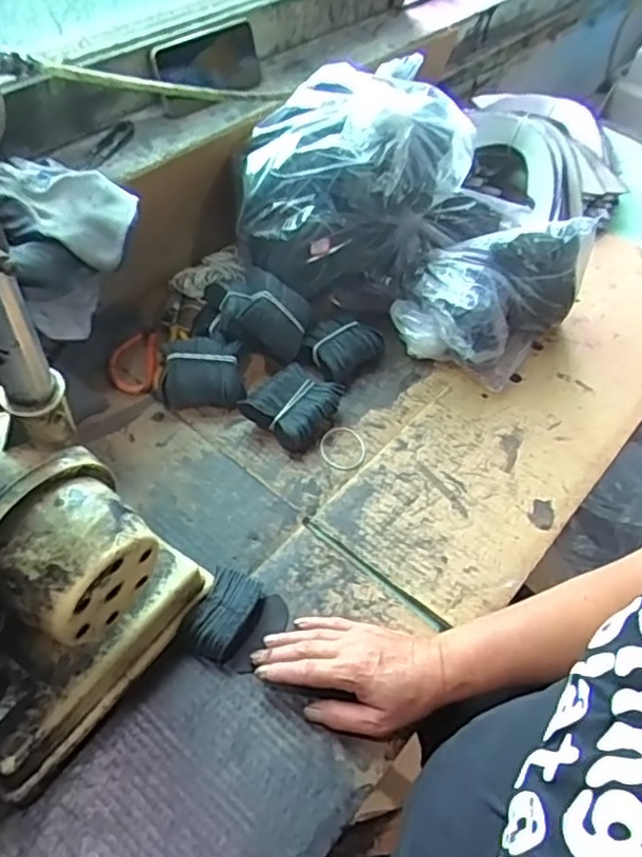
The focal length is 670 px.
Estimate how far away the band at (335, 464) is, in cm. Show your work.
Endpoints: (318, 449), (366, 449)
Actual size ≈ 5.2 cm
Apparent size = 366 − 318 = 48 px
Depth = focal length × actual size / apparent size = 670 × 5.2 / 48 = 72.6 cm
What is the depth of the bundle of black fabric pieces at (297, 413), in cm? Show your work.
Endpoints: (263, 383), (325, 433)
Actual size ≈ 8.7 cm
Apparent size = √((325 − 263)² + (433 − 383)²) = 80 px
Depth = focal length × actual size / apparent size = 670 × 8.7 / 80 = 72.9 cm
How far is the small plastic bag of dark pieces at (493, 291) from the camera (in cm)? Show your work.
Endpoints: (390, 313), (594, 240)
Actual size ≈ 25.9 cm
Apparent size = √((594 − 390)² + (313 − 240)²) = 217 px
Depth = focal length × actual size / apparent size = 670 × 25.9 / 217 = 80.0 cm
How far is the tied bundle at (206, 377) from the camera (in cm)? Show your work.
Endpoints: (158, 384), (244, 384)
Actual size ≈ 9.5 cm
Apparent size = 244 − 158 = 86 px
Depth = focal length × actual size / apparent size = 670 × 9.5 / 86 = 74.0 cm
